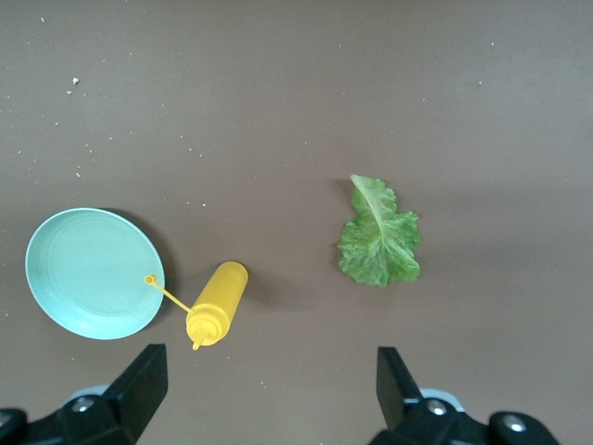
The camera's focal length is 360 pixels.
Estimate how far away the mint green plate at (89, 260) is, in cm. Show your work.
Actual size ≈ 19.6 cm
Edges: (26, 273), (163, 273)
Size in pixels = 163 - 26 = 137 px
Depth = focal length × actual size / size in pixels = 360 × 19.6 / 137 = 51.5 cm
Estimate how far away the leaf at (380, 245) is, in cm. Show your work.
Actual size ≈ 13.8 cm
Edges: (374, 285), (390, 189)
Size in pixels = √((390 - 374)² + (285 - 189)²) = 97 px
Depth = focal length × actual size / size in pixels = 360 × 13.8 / 97 = 51.2 cm
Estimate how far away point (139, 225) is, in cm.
51.0
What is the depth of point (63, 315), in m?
0.526
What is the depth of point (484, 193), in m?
0.486
